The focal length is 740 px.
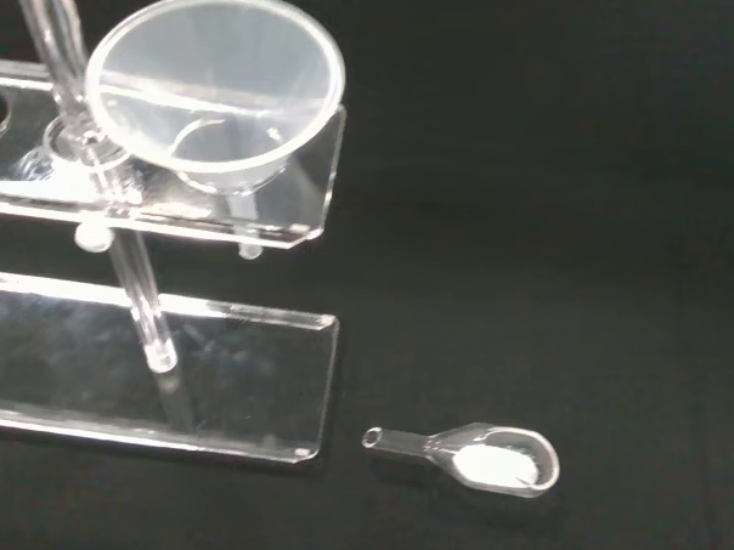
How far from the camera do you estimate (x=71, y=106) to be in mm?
289

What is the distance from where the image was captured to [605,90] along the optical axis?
0.632 meters

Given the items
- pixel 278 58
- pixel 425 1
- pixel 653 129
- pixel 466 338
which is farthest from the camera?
pixel 425 1

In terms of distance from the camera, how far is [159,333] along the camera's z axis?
1.349 ft

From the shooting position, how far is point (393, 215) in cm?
53.0

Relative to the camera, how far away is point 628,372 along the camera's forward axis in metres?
0.463

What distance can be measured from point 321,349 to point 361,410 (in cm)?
4.8

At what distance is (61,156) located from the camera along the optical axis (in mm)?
295

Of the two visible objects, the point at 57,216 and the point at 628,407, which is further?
the point at 628,407

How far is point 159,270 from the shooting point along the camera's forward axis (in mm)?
488

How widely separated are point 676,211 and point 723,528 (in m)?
0.236

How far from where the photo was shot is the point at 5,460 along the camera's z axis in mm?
404

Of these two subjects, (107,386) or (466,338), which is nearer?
(107,386)

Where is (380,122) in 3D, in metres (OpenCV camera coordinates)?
(0.011, -0.122, 0.591)

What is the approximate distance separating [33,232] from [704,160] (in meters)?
0.497

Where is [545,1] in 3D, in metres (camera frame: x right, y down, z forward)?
(0.168, -0.259, 0.708)

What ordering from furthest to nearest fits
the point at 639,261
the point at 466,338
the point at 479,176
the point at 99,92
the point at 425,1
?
the point at 425,1, the point at 479,176, the point at 639,261, the point at 466,338, the point at 99,92

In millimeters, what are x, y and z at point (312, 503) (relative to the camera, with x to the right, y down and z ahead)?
(-29, 123, 400)

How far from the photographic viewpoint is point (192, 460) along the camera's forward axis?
41.0 centimetres

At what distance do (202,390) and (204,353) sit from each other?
0.025 meters

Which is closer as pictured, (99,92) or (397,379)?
(99,92)

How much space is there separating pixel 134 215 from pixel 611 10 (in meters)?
0.578

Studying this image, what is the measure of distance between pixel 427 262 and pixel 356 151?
0.118 metres
